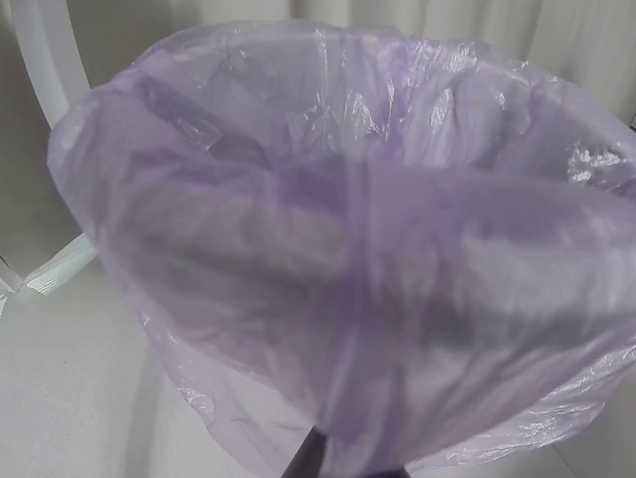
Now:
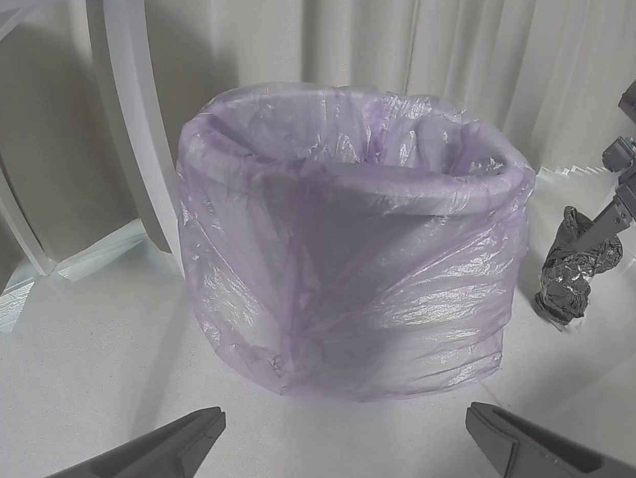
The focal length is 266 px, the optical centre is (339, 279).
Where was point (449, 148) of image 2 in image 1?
[506, 117]
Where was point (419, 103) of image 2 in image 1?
[460, 51]
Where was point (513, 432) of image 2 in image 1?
on the gripper
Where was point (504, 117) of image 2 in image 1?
hidden
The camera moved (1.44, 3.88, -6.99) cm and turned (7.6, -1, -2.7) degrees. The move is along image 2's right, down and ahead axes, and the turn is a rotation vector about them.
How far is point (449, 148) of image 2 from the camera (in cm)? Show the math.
Match in image 1: (506, 117)
Lens distortion: too large to triangulate
Estimated depth ≈ 21.9 cm
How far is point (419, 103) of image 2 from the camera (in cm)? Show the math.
Match in image 1: (460, 51)
Lens distortion: too large to triangulate
Estimated depth ≈ 22.6 cm
